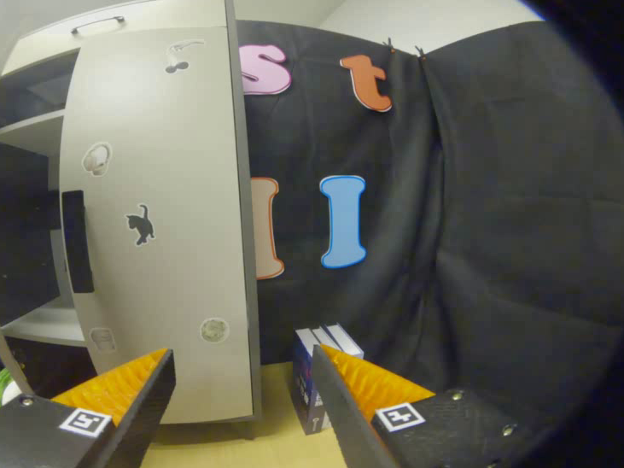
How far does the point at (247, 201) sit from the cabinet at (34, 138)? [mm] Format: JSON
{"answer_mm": 490}
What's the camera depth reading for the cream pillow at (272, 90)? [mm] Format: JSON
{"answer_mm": null}
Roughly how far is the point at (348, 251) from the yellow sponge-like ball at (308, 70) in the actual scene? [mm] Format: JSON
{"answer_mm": null}
